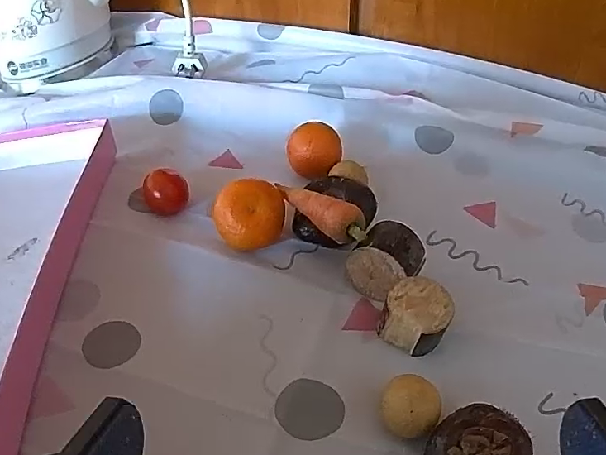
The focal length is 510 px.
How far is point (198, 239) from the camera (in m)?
0.29
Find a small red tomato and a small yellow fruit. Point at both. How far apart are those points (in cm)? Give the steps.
Small red tomato: at (165, 192), depth ≈ 30.0 cm
Small yellow fruit: at (409, 405), depth ≈ 20.2 cm
Offset in the image plane ≈ 17.0 cm
Depth offset = 30.0 − 20.2 = 9.8 cm
Straight-line distance = √(offset in the image plane² + depth offset²) = √(17.0² + 9.8²) = 19.6 cm
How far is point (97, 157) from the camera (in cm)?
31.1
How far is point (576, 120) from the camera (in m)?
0.43
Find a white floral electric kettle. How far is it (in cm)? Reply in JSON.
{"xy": [44, 8], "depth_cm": 42.2}
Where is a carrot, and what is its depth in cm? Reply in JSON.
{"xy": [325, 211], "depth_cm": 26.7}
